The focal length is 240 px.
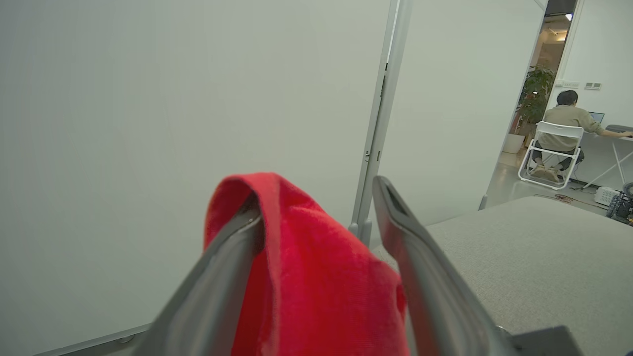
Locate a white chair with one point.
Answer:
(554,154)

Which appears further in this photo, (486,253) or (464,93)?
(464,93)

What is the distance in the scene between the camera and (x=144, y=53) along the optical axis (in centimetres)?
40.2

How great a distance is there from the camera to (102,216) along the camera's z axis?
1.460 feet

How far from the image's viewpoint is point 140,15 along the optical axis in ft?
1.247

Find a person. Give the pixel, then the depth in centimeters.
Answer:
(569, 121), 262.6 centimeters

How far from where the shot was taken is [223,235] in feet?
0.253

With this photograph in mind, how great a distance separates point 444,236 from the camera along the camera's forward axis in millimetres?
601

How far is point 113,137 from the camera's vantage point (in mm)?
418

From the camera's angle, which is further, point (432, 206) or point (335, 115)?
point (432, 206)

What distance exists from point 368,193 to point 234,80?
0.561m

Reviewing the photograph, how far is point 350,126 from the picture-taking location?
0.714 meters

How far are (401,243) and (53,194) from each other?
58.0 cm

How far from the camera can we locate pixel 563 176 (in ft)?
9.250

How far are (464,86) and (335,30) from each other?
657mm

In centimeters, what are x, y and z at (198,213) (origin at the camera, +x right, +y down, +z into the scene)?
(-27.2, 9.9, 54.6)

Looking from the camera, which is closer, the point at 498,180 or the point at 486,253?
the point at 486,253

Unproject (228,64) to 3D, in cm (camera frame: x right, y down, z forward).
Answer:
(-17.8, -21.2, 48.1)

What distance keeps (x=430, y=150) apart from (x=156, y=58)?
36.57 inches
